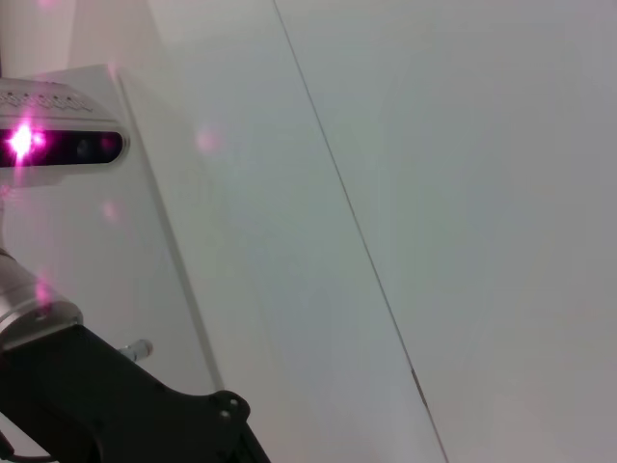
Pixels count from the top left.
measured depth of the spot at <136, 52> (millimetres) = 1184
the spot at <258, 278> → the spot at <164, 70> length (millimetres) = 431
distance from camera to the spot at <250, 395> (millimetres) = 1115
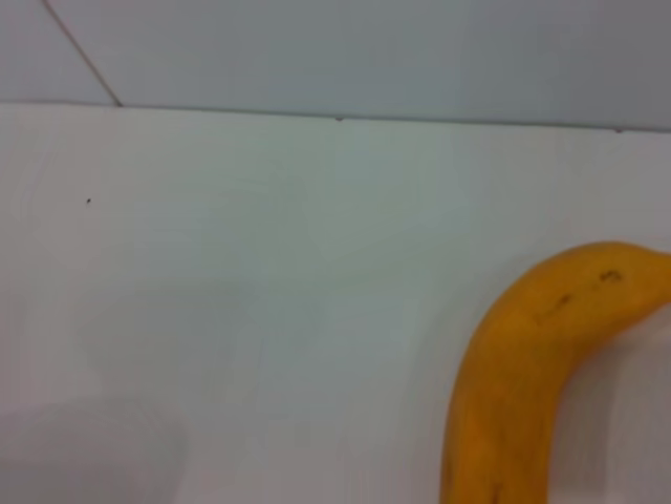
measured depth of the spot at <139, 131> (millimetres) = 364
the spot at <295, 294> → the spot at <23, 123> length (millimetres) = 229
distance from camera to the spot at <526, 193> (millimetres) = 282
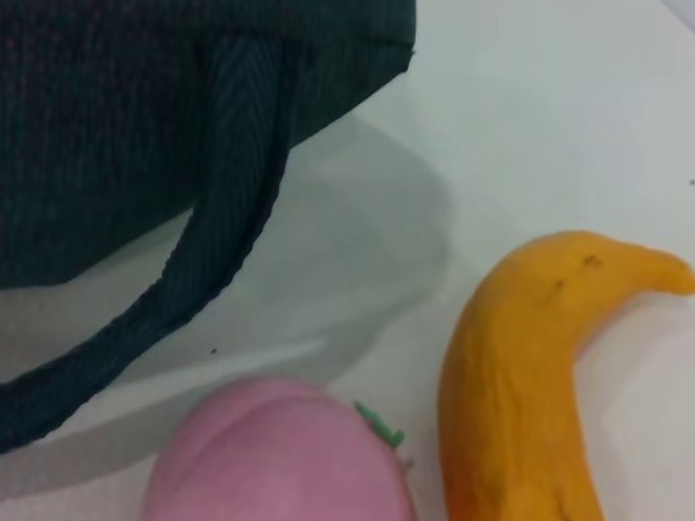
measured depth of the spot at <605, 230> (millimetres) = 301
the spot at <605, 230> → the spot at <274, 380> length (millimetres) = 155
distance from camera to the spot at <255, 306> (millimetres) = 255
